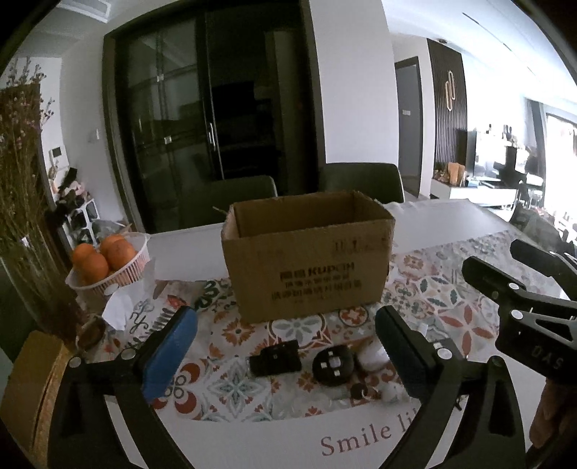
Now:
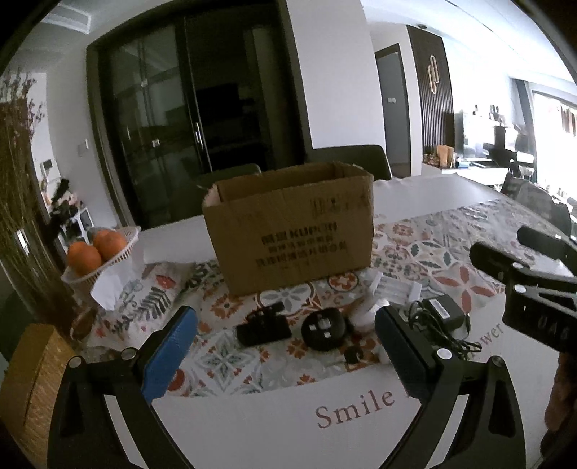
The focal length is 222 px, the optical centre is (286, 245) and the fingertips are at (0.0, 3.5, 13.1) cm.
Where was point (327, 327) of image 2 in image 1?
[337, 366]
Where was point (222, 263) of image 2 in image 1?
[237, 293]
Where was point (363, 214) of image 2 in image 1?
[381, 256]
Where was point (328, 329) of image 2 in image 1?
[338, 367]
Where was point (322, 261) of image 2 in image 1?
[336, 296]
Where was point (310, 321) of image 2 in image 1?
[321, 358]
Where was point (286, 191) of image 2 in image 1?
[309, 231]
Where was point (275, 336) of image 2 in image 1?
[286, 368]
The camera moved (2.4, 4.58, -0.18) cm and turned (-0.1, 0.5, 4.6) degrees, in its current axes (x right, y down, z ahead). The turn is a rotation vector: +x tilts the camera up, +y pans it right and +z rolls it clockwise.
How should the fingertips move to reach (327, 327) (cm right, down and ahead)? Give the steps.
In image 1: (337, 366)
Lens distortion: too large to triangulate
Depth by eye ≈ 23.4 cm
Right of the camera ≈ 4.6 cm
Down from the camera ≈ 9.2 cm
Offset = (right, down, depth) - fingertips = (4.6, 9.2, 23.4) - (0.0, 3.5, 13.1) = (4.6, 5.7, 10.3) cm
Is that point where the fingertips would close? no
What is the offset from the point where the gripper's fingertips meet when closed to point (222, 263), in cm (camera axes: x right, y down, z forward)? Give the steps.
In image 1: (237, 293)
Lens distortion: small
Without the rotation = (237, 293) rotated by (0.1, -0.5, -4.6) degrees = (239, 297)
Parallax in y = 297 - 263 = 34 px
Pixels from centre = 297 - 245 = 52 px
Depth = (focal length · move down - pixels from centre · move ahead) / parallax = (222 · 4.58 - 52 · (-0.18)) / 34 = (1016.76 - (-9.36)) / 34 = 1026.12 / 34 = 30.2 cm
Right of the camera ≈ -8.9 cm
Down from the camera ≈ 2.5 cm
Offset = (right, down, depth) - fingertips = (-8.9, 2.5, 30.2) - (0.0, 3.5, 13.1) = (-8.9, -1.0, 17.1) cm
Is that point where the fingertips would close? no
